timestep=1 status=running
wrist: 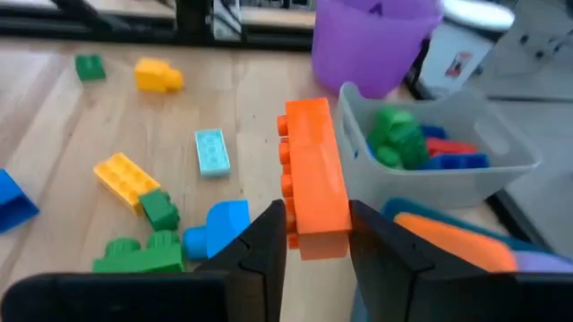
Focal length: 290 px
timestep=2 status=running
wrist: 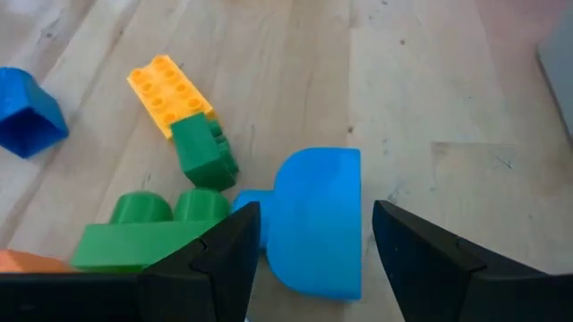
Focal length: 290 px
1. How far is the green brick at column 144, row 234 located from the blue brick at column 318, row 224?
about 2.9 inches
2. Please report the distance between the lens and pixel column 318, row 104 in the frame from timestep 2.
about 7.3 inches
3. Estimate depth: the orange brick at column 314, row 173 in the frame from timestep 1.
about 4.3 inches
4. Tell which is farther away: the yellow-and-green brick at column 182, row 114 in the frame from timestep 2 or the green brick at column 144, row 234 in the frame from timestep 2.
the yellow-and-green brick
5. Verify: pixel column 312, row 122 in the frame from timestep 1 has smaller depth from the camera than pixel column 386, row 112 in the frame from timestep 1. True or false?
true
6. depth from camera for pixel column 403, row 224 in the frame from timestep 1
about 8.2 inches
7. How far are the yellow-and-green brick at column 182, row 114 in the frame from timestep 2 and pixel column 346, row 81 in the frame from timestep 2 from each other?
about 4.1 inches
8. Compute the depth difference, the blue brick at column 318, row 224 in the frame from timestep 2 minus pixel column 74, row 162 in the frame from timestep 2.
about -2.6 inches
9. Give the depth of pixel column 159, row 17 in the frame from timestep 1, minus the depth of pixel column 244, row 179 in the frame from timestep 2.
13.2 inches
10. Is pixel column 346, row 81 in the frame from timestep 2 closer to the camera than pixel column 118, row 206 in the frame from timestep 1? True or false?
true
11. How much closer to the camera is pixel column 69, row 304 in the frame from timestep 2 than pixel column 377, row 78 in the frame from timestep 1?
15.0 inches
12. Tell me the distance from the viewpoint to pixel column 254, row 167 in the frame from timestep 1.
about 13.4 inches
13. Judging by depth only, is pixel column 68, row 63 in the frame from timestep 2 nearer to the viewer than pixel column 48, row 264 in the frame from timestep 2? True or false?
false
